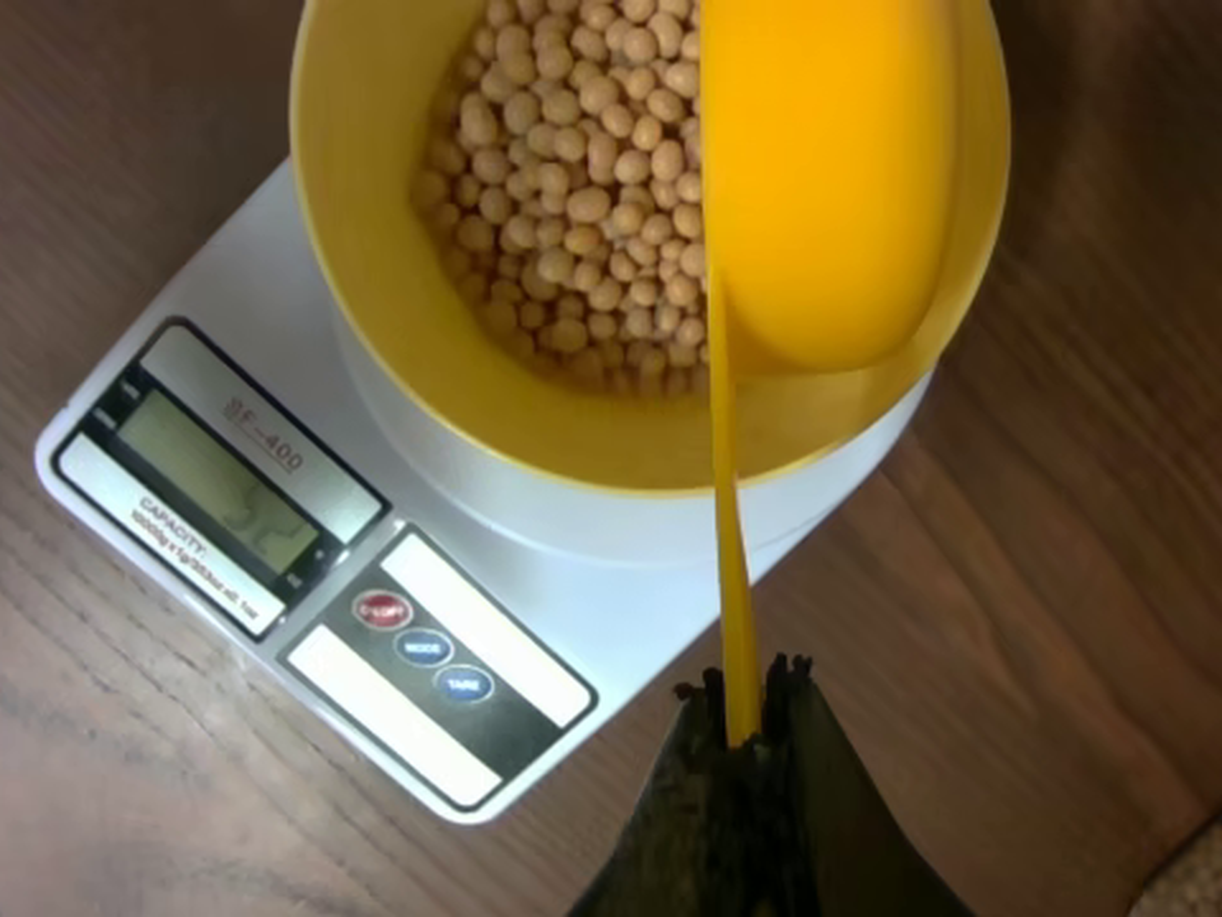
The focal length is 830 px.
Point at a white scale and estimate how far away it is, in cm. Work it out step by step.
Pixel: (462, 597)
Edges: (151, 307), (628, 701)
Span in the image = sqrt((628 - 151)**2 + (701 - 307)**2) = 619 px
Physical span ~ 15.1 cm
Distance = focal length * physical span / span in the image = 830 * 15.1 / 619 = 20.2 cm
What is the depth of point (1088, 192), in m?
0.227
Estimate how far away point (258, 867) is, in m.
0.243
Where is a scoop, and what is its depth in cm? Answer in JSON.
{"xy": [813, 227], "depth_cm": 9.3}
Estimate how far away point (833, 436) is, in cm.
14.7
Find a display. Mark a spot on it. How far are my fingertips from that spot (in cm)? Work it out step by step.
Where the fingertips would meet: pixel (725, 758), depth ~ 9.5 cm
Display: pixel (161, 434), depth ~ 20.1 cm
Forward = object depth - fingertip depth = 20.1 - 9.5 = 10.6 cm
Right of the fingertips ~ -13.9 cm
Down from the fingertips ~ -4.0 cm
Distance = sqrt(forward**2 + right**2 + down**2) = sqrt(10.6**2 + (-13.9)**2 + (-4.0)**2) = 17.9 cm
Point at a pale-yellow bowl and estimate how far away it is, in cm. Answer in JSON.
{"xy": [619, 444], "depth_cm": 15.8}
